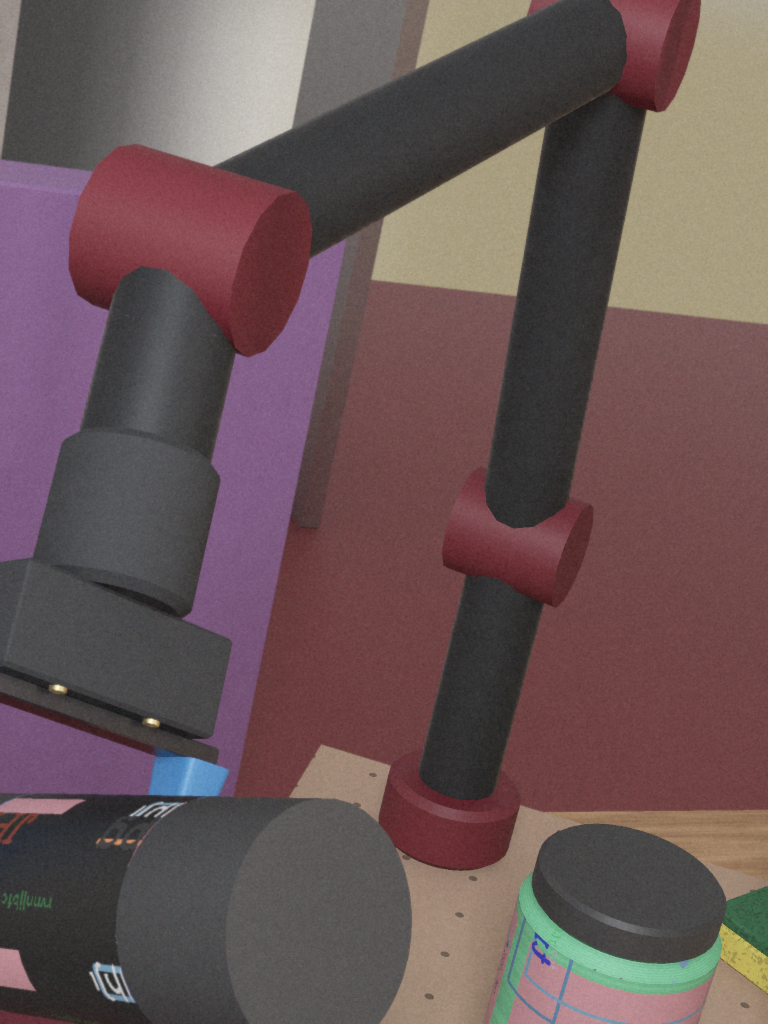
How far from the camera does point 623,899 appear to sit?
66.0cm

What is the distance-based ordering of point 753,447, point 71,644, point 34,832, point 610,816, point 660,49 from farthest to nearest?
1. point 753,447
2. point 610,816
3. point 660,49
4. point 71,644
5. point 34,832

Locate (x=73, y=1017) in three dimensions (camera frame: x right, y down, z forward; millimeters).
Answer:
(-79, 129, 458)

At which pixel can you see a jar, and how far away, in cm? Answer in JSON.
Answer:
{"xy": [610, 933], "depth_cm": 64.7}

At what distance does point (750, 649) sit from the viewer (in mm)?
3468

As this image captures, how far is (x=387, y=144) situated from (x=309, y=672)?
7.955 ft

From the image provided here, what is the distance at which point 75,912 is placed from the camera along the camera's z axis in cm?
43.8

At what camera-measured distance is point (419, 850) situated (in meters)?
0.900

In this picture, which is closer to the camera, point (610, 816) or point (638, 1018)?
point (638, 1018)

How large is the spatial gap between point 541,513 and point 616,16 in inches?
9.40

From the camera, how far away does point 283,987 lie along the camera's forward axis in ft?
1.341

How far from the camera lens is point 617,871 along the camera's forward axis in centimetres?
67.7

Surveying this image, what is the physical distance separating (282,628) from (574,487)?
1203mm

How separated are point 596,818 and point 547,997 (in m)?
0.329

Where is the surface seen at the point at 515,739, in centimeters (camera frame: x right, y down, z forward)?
(21.4, 37.0, 292.4)

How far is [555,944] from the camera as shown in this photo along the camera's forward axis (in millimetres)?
658

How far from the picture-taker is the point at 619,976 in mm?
648

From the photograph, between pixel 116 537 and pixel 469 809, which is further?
pixel 469 809
